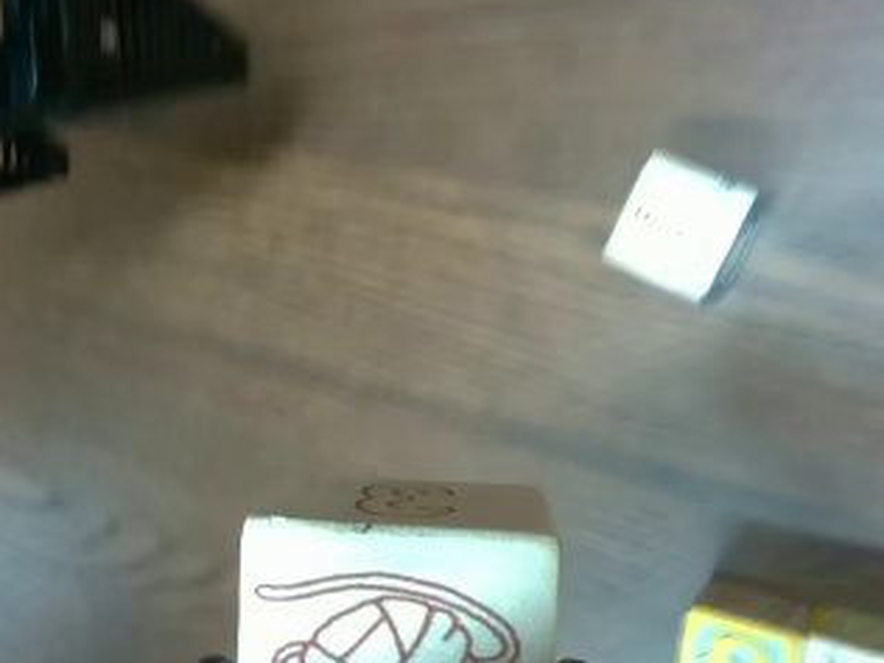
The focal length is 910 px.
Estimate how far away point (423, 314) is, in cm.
31.5
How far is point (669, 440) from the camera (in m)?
0.28
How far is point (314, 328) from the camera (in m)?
0.34
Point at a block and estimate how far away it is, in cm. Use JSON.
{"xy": [395, 574], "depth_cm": 8.6}
